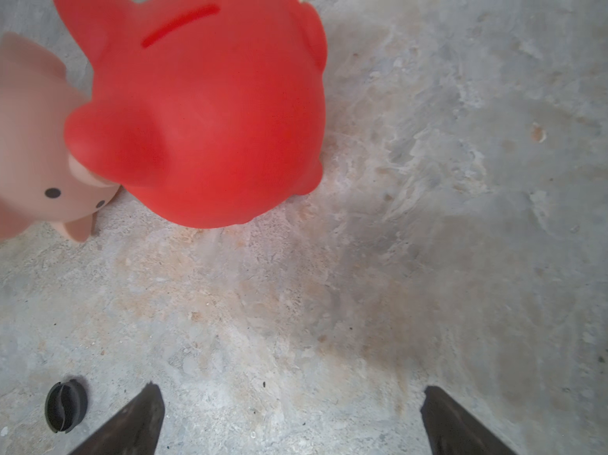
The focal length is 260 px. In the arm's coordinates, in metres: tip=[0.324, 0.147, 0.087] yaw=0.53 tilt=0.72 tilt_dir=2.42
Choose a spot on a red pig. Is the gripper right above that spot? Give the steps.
Red pig: pixel (200, 124)
Spot straight below the gripper: (324, 359)
Error right in the image ≈ -0.031 m
Error up in the image ≈ 0.093 m
Image right, in the arm's axes = (cos(yaw), sin(yaw)) = (cos(0.53), sin(0.53)) = (0.863, 0.506)
Image up, in the arm's axes = (-sin(yaw), cos(yaw)) = (-0.506, 0.863)
Move = error right × image right + error up × image up = -0.031 × (0.863, 0.506) + 0.093 × (-0.506, 0.863) = (-0.074, 0.065) m
Target = tip + move = (0.324, 0.147) + (-0.074, 0.065) = (0.250, 0.212) m
Length of the move = √((-0.074)² + 0.065²) = 0.098 m
Lined up (within 0.02 m)? 0.098 ≥ 0.02, so no
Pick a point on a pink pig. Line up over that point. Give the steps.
Pink pig: pixel (2, 98)
Spot straight below the gripper: (324, 359)
Error right in the image ≈ -0.154 m
Error up in the image ≈ 0.131 m
Image right, in the arm's axes = (cos(yaw), sin(yaw)) = (cos(0.53), sin(0.53)) = (0.863, 0.506)
Image up, in the arm's axes = (-sin(yaw), cos(yaw)) = (-0.506, 0.863)
Move = error right × image right + error up × image up = -0.154 × (0.863, 0.506) + 0.131 × (-0.506, 0.863) = (-0.199, 0.035) m
Target = tip + move = (0.324, 0.147) + (-0.199, 0.035) = (0.125, 0.182) m
Length of the move = √((-0.199)² + 0.035²) = 0.202 m
Lined up to begin with (within 0.02 m)? 0.202 ≥ 0.02, so no
